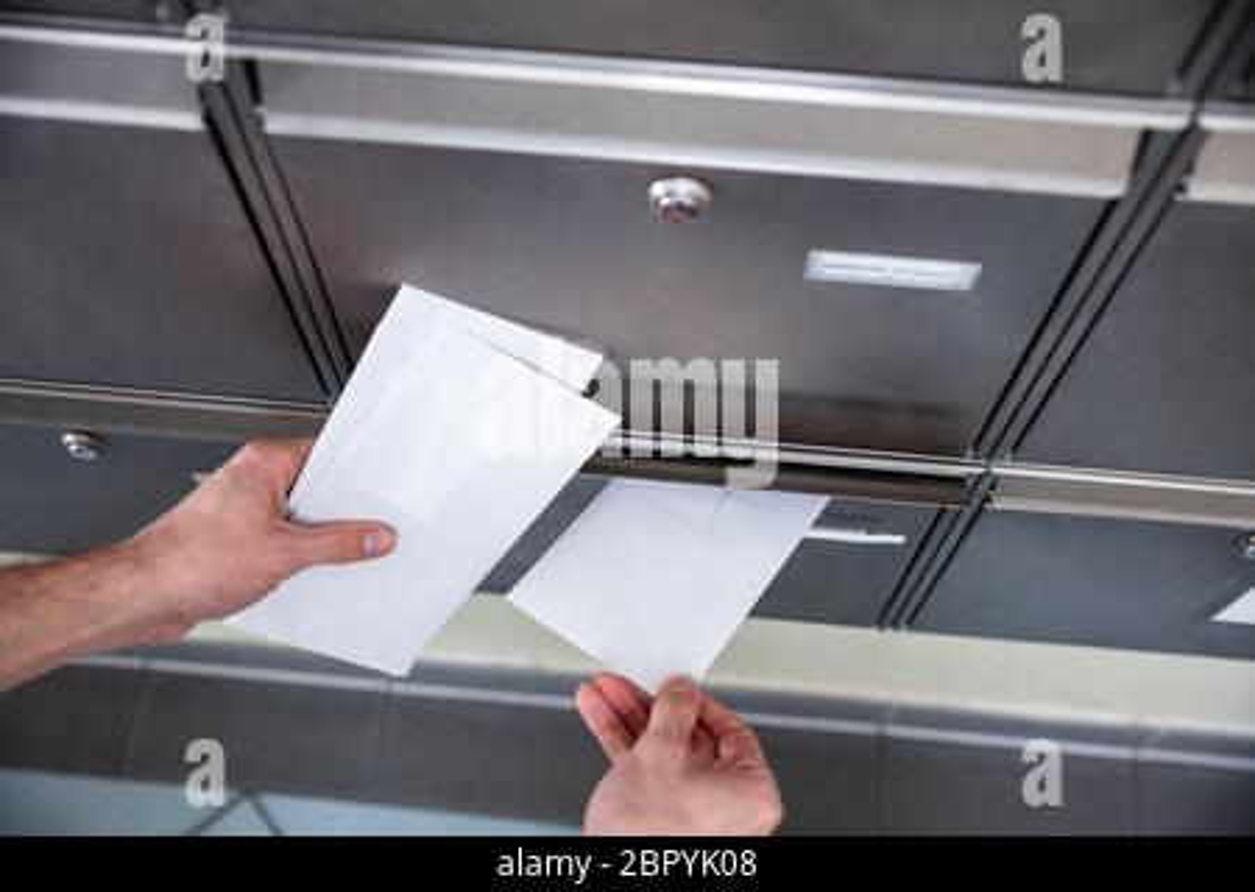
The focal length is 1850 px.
Physically, the white label near (891, 271) is about 0.078 metres in length.
From one end to the other, the white envelope near (430, 489) is roughly 0.194 metres.
For the white envelope near (430, 489), the width is 0.109 metres.
The 3D distance between the white envelope near (430, 489) and the white label near (891, 271) comes to 0.259 metres.
The camera is separated from the white label near (891, 271) by 0.831 metres.
